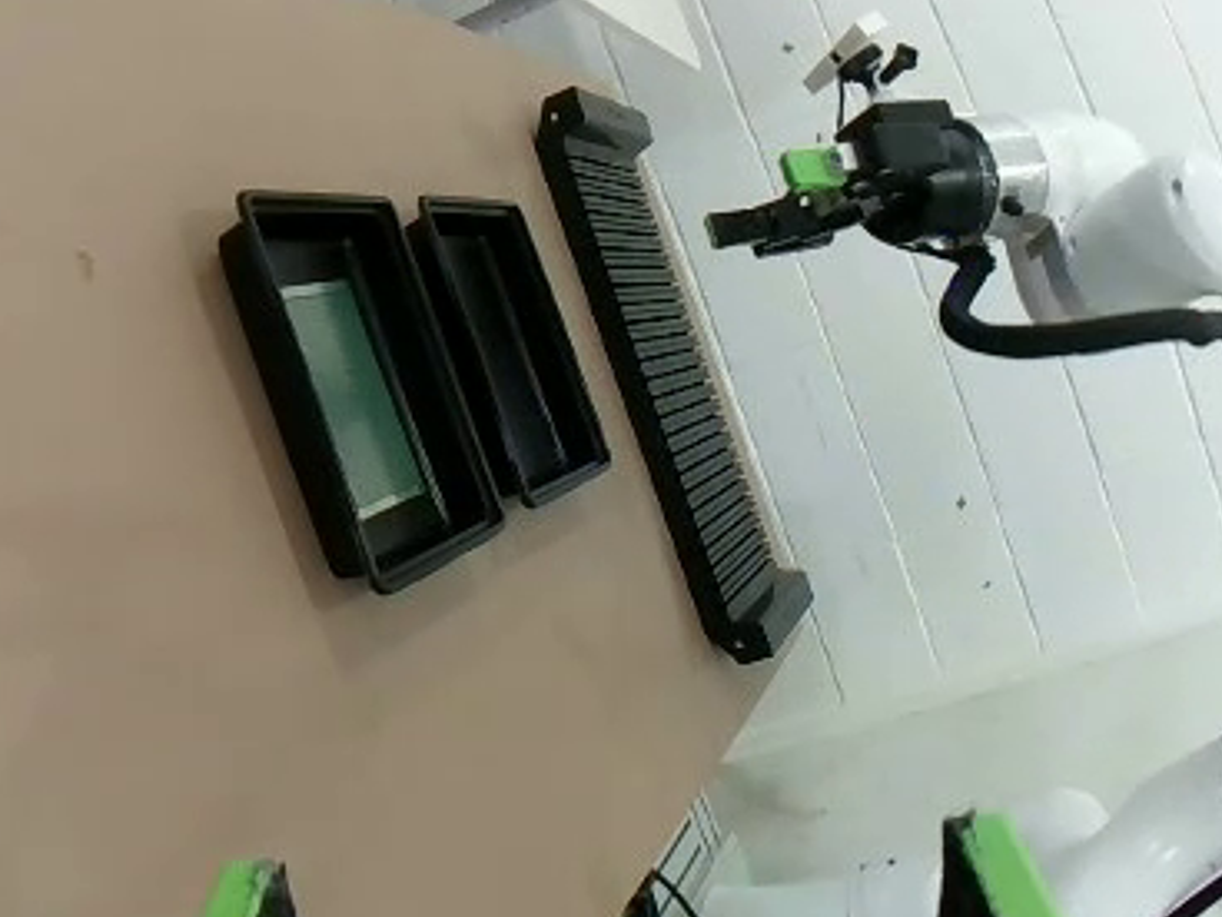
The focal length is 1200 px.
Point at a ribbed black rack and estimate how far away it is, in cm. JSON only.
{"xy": [748, 599], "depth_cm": 97.1}
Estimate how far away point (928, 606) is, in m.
2.10
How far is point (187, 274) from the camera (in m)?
0.49
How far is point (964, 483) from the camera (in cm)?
204.6
